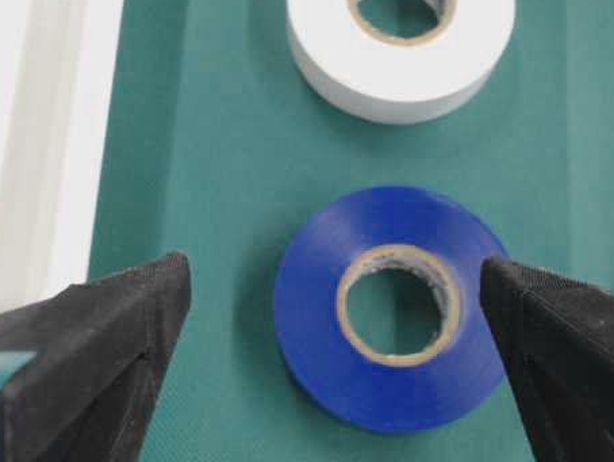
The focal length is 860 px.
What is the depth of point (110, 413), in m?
0.136
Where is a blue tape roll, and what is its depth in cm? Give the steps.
Location: (407, 228)
Opposite edges: (388, 432), (391, 187)
Span in pixels = √((391 − 388)² + (432 − 187)²) = 245 px
True span ≈ 7.4 cm
Depth = focal length × true span / span in pixels = 860 × 7.4 / 245 = 26.0 cm
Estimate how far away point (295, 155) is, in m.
0.288
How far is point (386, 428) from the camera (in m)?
0.245
